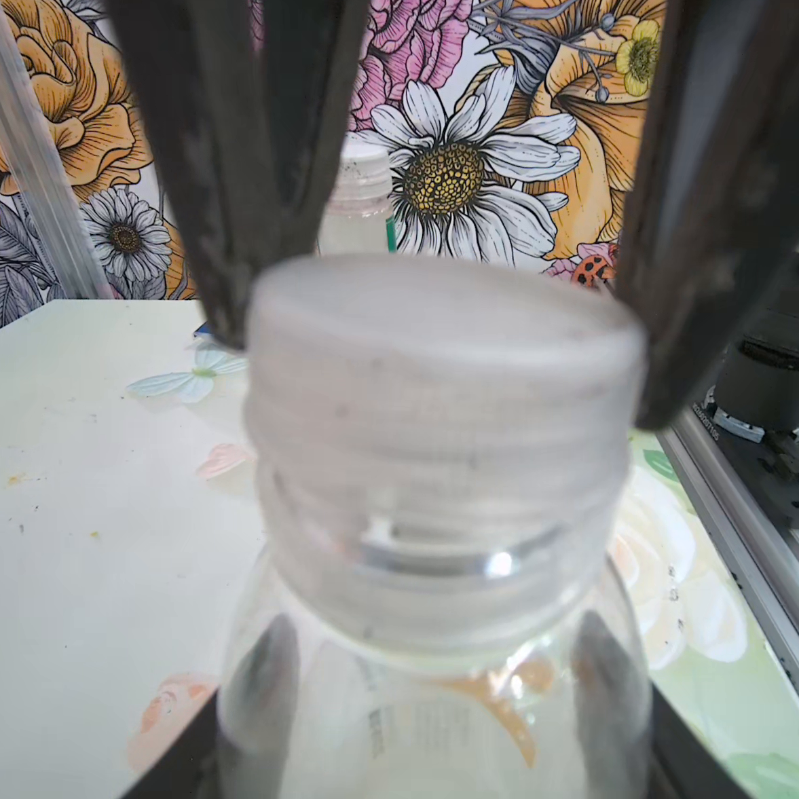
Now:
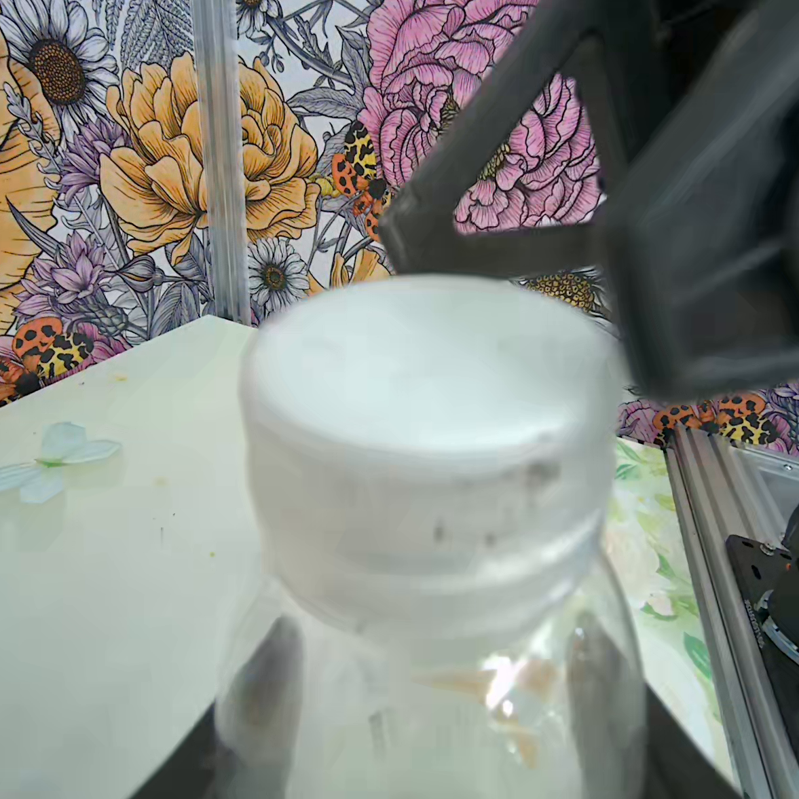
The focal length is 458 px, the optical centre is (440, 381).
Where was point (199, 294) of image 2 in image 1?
[35, 278]
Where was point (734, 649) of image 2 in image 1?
[692, 450]
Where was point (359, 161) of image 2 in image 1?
hidden
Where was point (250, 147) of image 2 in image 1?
[40, 78]
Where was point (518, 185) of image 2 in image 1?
[372, 51]
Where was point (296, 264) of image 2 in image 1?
[147, 214]
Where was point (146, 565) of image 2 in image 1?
[6, 571]
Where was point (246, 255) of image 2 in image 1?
[81, 220]
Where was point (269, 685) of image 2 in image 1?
on the gripper
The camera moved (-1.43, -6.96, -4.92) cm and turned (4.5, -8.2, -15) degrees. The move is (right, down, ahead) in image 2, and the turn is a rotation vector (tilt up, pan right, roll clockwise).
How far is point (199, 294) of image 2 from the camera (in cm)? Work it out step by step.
Same point in image 1: (35, 278)
Lens distortion: small
Without the rotation = (35, 278) rotated by (-4.5, 8.2, 15) degrees = (175, 242)
Disparity in y = 242 - 294 = -52 px
Pixels from centre = 242 - 381 = -139 px
Depth = (focal length * move down - pixels from centre * move ahead) / disparity = (458 * (-6.96) - (-139) * (-4.92)) / (-52) = (-3187.68 - 683.88) / (-52) = -3871.56 / (-52) = 74.5 cm
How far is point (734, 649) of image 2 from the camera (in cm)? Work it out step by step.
Same point in image 1: (692, 450)
Lens distortion: small, but non-square pixels can throw off triangulation
Depth by eye: about 36.4 cm
